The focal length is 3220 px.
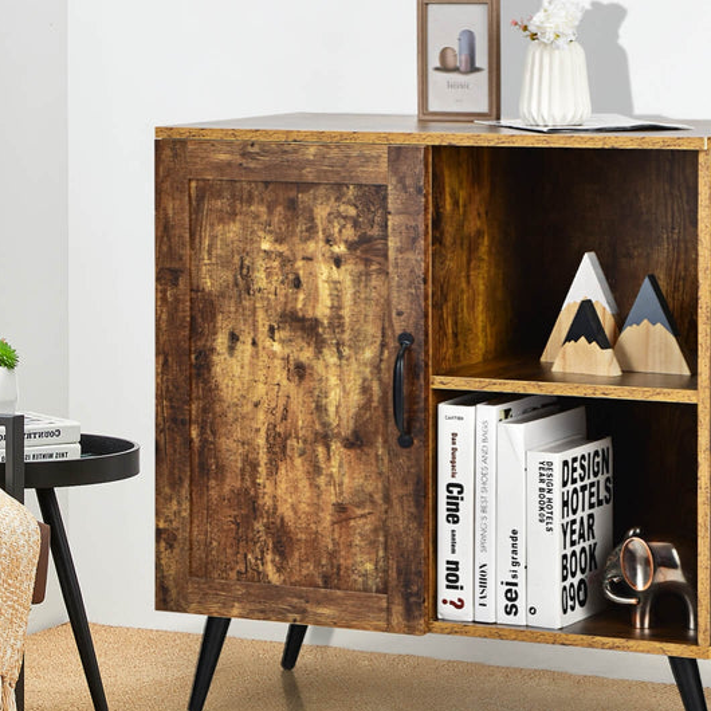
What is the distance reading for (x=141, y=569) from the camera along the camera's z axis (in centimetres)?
709

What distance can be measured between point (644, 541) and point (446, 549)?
34 cm

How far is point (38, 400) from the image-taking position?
6.97 m

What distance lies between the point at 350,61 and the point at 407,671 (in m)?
1.25

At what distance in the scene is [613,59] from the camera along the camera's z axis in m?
6.25

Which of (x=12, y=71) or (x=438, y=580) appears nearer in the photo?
(x=438, y=580)

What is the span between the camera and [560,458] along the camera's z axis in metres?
5.44

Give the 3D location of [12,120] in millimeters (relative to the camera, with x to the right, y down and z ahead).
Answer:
(-723, -497, 6802)

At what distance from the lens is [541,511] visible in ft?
17.9

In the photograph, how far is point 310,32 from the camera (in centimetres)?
665

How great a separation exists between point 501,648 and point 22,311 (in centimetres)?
126

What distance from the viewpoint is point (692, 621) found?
5457mm

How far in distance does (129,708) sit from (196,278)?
86 centimetres

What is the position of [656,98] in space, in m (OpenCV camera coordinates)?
(0.58, -0.50, 6.21)

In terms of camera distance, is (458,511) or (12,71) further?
(12,71)

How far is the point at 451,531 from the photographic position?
5.55m

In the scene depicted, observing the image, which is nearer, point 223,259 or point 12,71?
point 223,259

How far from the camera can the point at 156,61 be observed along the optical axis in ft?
22.6

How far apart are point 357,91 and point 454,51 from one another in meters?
0.53

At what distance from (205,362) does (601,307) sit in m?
0.71

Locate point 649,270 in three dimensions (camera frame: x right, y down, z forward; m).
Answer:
(0.56, -0.16, 6.10)
